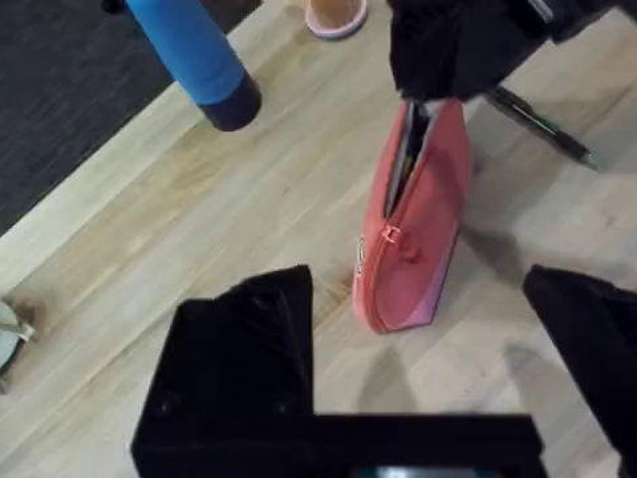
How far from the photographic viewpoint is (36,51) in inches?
87.58

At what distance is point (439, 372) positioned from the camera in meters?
0.440

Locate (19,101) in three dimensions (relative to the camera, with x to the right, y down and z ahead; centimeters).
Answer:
(-132.1, -60.6, 211.4)

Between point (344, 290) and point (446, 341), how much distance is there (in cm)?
11.1

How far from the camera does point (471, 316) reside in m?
0.450

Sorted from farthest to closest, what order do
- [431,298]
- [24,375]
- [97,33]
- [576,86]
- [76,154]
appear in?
[97,33] > [76,154] > [24,375] > [576,86] > [431,298]

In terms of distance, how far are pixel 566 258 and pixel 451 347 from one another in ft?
0.435

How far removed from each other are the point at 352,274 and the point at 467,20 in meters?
0.285

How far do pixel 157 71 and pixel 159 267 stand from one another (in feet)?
5.359

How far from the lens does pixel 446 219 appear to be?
0.434 metres

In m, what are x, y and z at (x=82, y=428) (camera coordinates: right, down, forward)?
(-0.254, 0.204, 0.515)

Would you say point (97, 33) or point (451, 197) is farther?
point (97, 33)

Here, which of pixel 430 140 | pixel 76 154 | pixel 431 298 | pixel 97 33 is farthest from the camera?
pixel 97 33

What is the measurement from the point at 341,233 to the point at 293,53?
0.875 feet

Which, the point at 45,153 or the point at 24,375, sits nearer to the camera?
the point at 24,375

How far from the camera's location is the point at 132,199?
2.015 ft

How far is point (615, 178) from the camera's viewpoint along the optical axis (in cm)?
46.2

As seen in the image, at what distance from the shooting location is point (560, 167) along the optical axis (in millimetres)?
479

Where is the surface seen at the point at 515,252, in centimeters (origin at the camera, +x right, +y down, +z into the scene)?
(18.7, 1.3, 46.1)

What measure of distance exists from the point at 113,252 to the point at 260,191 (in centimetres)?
20.1

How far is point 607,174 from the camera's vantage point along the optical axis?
46.5 centimetres

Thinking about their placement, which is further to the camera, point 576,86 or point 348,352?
point 576,86

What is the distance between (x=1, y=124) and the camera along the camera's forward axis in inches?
82.25
